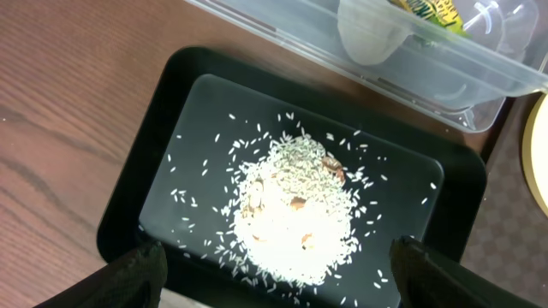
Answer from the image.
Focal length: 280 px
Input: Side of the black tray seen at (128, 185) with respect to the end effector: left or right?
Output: left
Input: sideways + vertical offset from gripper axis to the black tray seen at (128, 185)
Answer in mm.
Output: left 119 mm and down 49 mm
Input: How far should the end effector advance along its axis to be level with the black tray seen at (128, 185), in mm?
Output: roughly 120 mm
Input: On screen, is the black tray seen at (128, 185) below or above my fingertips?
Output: above
